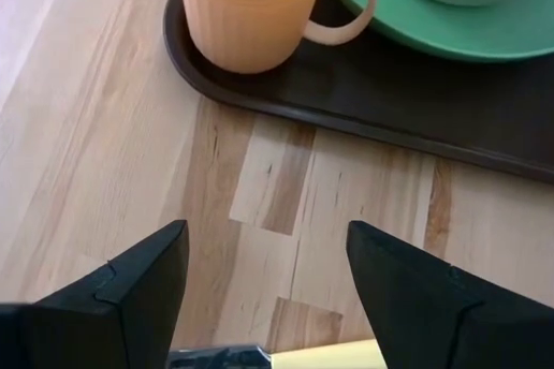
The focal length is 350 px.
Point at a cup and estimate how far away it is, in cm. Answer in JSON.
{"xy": [250, 24], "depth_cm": 19.2}
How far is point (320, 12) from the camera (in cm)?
27.1
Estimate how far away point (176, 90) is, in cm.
25.6
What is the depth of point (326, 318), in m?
0.222
